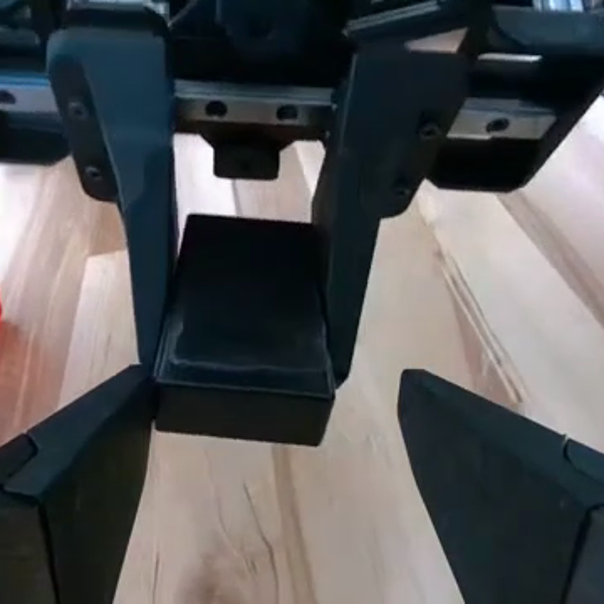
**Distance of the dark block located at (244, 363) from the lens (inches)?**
4.1 in

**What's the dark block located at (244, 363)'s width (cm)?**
3.3 cm

